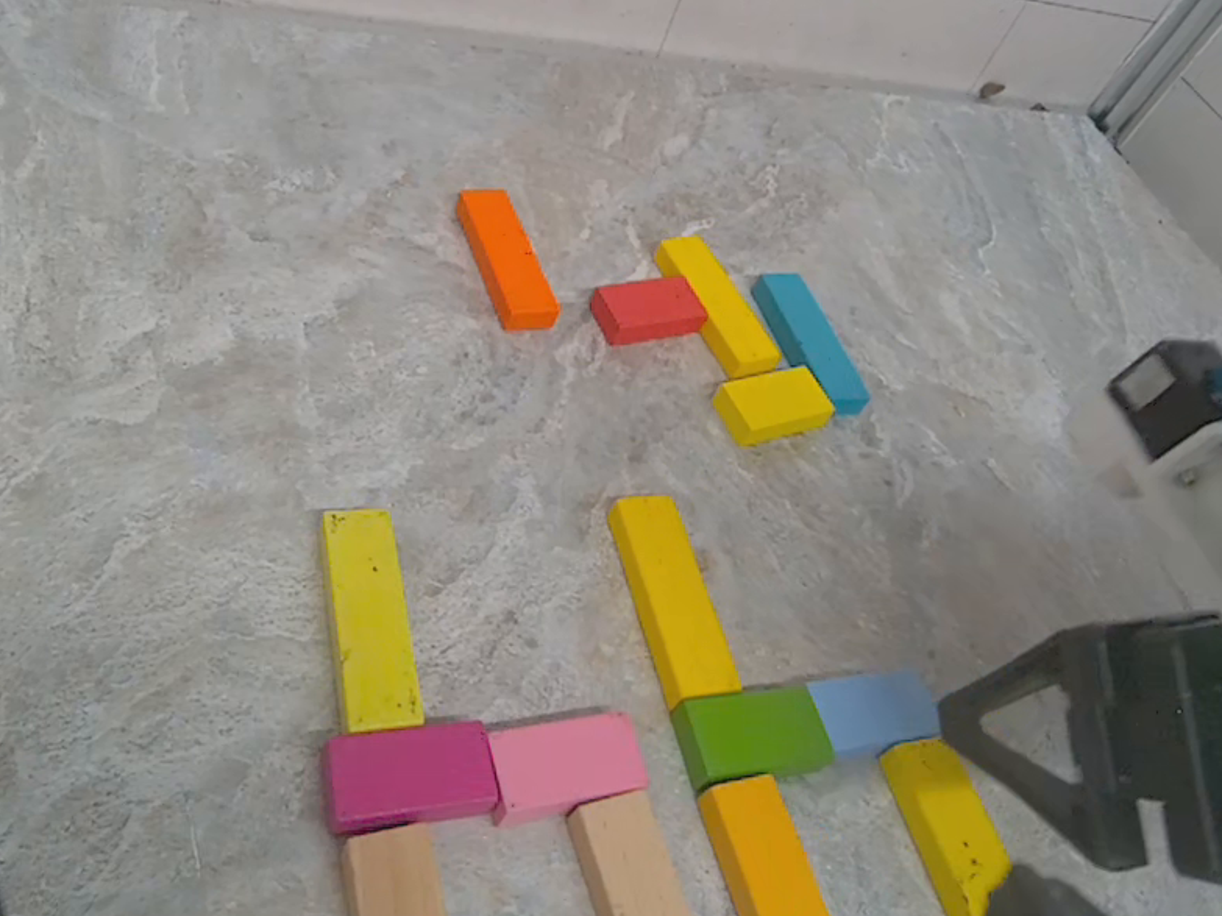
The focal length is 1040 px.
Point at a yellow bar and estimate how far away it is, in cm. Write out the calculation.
Location: (362, 540)
Endpoints: (358, 511), (384, 730)
Apparent size = √((384 - 358)² + (730 - 511)²) = 221 px
Real size ≈ 8.2 cm
Distance = focal length · real size / apparent size = 1040 · 8.2 / 221 = 38.6 cm
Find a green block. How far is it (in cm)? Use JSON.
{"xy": [757, 729], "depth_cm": 41.8}
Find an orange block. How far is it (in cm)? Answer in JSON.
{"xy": [507, 261], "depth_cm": 55.1}
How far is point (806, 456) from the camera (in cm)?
53.1
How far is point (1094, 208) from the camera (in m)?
0.80
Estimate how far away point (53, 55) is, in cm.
56.6
